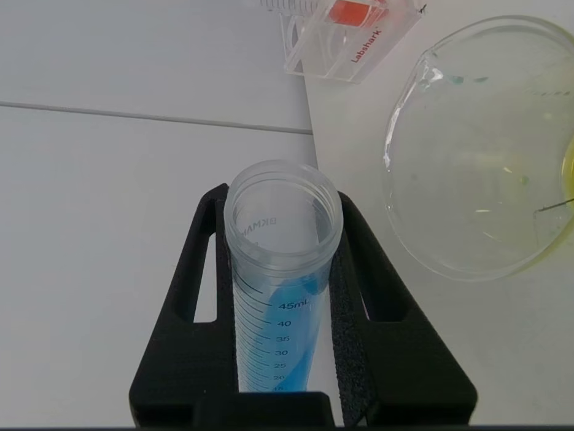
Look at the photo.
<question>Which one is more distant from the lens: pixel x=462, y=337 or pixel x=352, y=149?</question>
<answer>pixel x=352, y=149</answer>
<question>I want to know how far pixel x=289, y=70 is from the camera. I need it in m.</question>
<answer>0.334</answer>
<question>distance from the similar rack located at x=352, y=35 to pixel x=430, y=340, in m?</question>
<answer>0.288</answer>
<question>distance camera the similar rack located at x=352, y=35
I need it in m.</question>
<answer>0.313</answer>
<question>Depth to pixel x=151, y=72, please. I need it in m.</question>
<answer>0.415</answer>
